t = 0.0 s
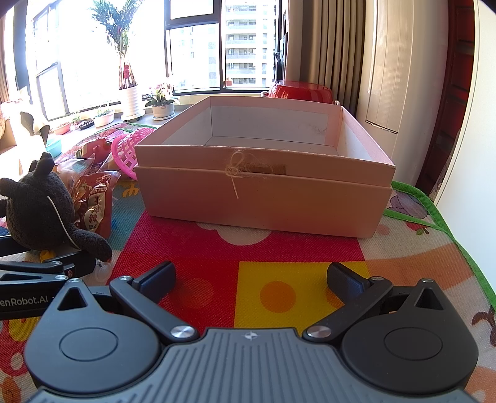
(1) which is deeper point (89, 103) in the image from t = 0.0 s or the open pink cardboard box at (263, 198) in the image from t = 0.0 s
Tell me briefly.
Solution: Point (89, 103) in the image from t = 0.0 s, I'd say.
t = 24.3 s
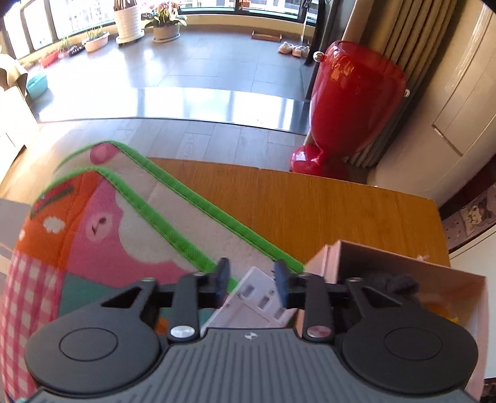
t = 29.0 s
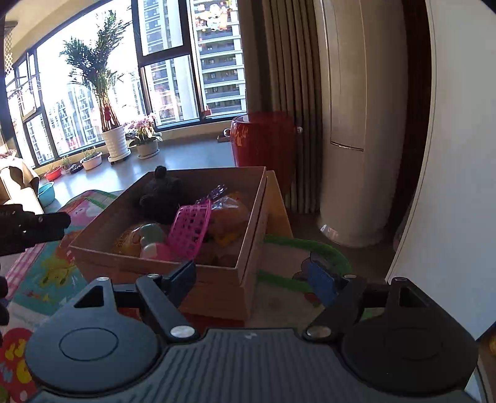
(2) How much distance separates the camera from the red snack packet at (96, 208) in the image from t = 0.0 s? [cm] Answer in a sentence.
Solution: Its depth is about 17 cm.
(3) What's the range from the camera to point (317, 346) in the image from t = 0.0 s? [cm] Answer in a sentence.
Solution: Its depth is about 5 cm.
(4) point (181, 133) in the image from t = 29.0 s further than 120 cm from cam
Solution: Yes.
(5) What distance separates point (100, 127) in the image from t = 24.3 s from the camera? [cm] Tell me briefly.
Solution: Somewhere near 100 cm.
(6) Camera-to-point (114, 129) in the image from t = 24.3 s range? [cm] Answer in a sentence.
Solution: Its depth is about 100 cm.
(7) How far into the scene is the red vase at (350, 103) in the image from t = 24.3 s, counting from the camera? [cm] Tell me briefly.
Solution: Roughly 52 cm from the viewpoint.
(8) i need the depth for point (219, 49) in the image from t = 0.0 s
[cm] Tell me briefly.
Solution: About 223 cm from the camera.
